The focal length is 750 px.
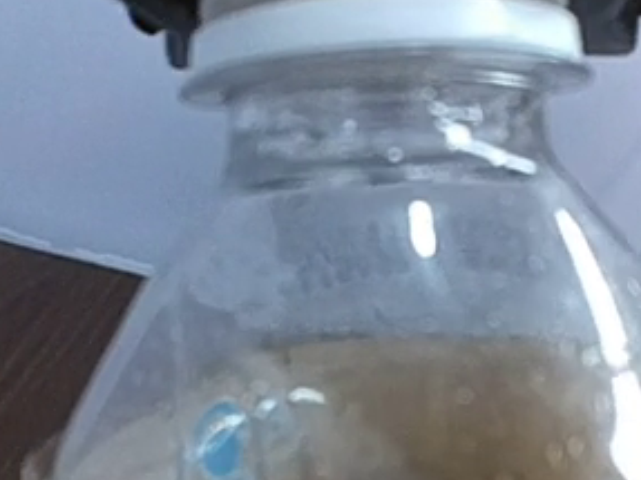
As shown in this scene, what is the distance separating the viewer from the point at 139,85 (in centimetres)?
72.2

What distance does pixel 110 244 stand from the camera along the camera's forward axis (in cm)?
78.7

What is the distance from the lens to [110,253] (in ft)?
2.594

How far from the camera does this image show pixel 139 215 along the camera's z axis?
0.770 m

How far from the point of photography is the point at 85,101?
739 millimetres

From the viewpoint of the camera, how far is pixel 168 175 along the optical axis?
0.748 meters
